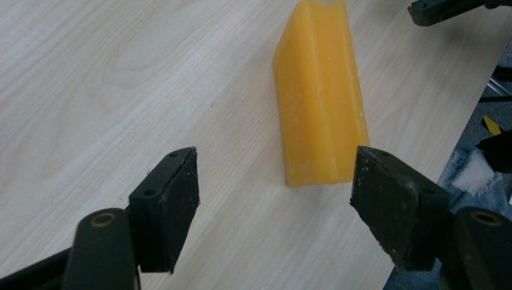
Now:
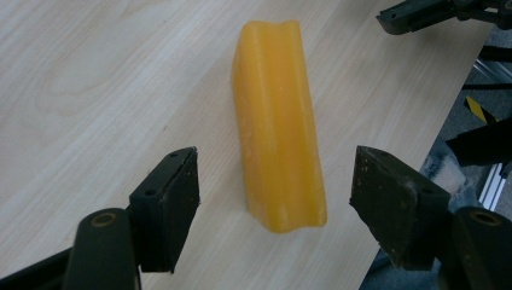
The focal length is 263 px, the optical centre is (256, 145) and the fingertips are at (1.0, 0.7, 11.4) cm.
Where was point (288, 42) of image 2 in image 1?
[336, 18]
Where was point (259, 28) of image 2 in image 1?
[310, 5]
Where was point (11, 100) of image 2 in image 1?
[82, 73]
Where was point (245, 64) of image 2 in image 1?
[296, 39]
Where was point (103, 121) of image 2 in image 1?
[158, 95]
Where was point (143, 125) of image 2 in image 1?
[193, 100]
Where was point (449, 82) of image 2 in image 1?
[475, 78]
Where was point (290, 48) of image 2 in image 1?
[338, 24]
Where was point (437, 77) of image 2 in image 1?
[463, 73]
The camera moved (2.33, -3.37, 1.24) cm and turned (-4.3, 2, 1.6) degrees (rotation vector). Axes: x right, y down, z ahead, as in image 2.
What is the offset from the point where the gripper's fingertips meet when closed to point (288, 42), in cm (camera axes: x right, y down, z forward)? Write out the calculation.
Same point in image 1: (336, 18)
Lens distortion: small
With the camera's turn undone = (336, 18) rotated by (4.3, -2, -1.6) degrees = (325, -8)
Disparity in y = -8 - 42 = -50 px
Pixels from centre = -8 - 145 = -153 px
Depth = (focal length · move down - pixels from centre · move ahead) / disparity = (263 · (-3.37) - (-153) · 1.24) / (-50) = (-886.31 - (-189.72)) / (-50) = -696.59 / (-50) = 13.9 cm
Right of the camera = (x - centre x) · depth / focal length = (288 - 256) · 13.9 / 263 = 1.7 cm
Down from the camera = (y - centre y) · depth / focal length = (42 - 145) · 13.9 / 263 = -5.4 cm
From the fingertips = (right, down, depth) - fingertips = (1.7, -5.4, 13.9) - (1.0, 0.7, 11.4) = (0.7, -6.1, 2.5) cm
Would closing now pinch that exact spot? no
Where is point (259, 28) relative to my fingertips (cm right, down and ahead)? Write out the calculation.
Same point in image 1: (310, 5)
Lens distortion: small
With the camera's turn undone = (310, 5) rotated by (4.3, -2, -1.6) degrees = (298, -22)
Disparity in y = -22 - 28 = -50 px
Pixels from centre = -22 - 145 = -167 px
Depth = (focal length · move down - pixels from centre · move ahead) / disparity = (263 · (-3.37) - (-167) · 1.24) / (-50) = (-886.31 - (-207.08)) / (-50) = -679.23 / (-50) = 13.6 cm
Right of the camera = (x - centre x) · depth / focal length = (259 - 256) · 13.6 / 263 = 0.2 cm
Down from the camera = (y - centre y) · depth / focal length = (28 - 145) · 13.6 / 263 = -6.1 cm
From the fingertips = (right, down, depth) - fingertips = (0.2, -6.1, 13.6) - (1.0, 0.7, 11.4) = (-0.8, -6.8, 2.2) cm
Would closing now pinch that exact spot? no
